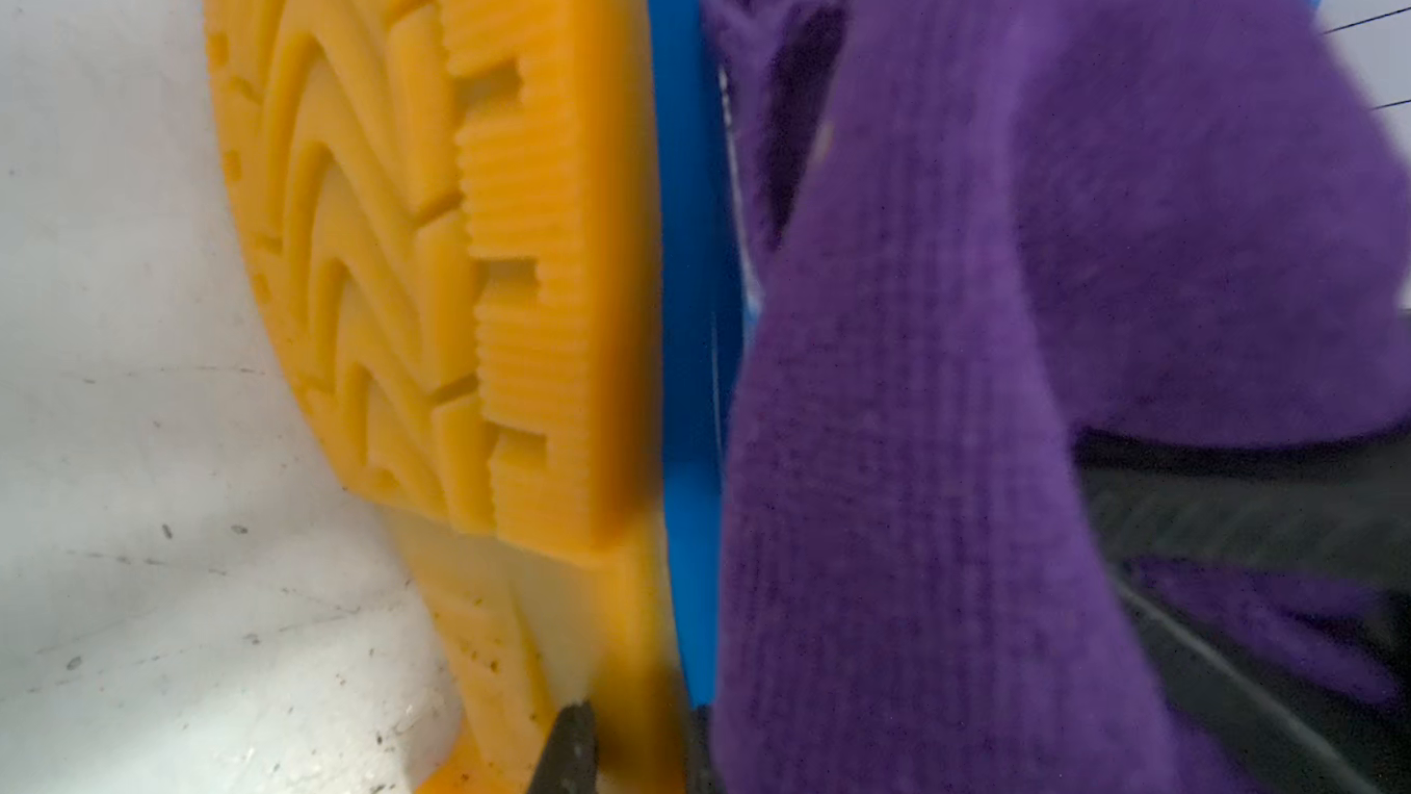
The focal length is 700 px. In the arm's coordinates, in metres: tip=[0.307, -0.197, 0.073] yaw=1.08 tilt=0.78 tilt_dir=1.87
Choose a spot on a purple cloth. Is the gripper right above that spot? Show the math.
Purple cloth: pixel (1079, 196)
Going straight down, the gripper lands at: (614, 733)
Error right in the image ≈ 0.008 m
Error up in the image ≈ 0.059 m
Image right, in the arm's axes = (cos(yaw), sin(yaw)) = (cos(1.08), sin(1.08)) = (0.471, 0.882)
Image up, in the arm's axes = (-sin(yaw), cos(yaw)) = (-0.882, 0.471)
Move = error right * image right + error up * image up = 0.008 * (0.471, 0.882) + 0.059 * (-0.882, 0.471) = (-0.048, 0.035) m
Target = tip + move = (0.307, -0.197) + (-0.048, 0.035) = (0.259, -0.162) m
Length of the move = sqrt((-0.048)^2 + 0.035^2) = 0.059 m
Lined up (within 0.02 m)? 0.059 >= 0.02, so no
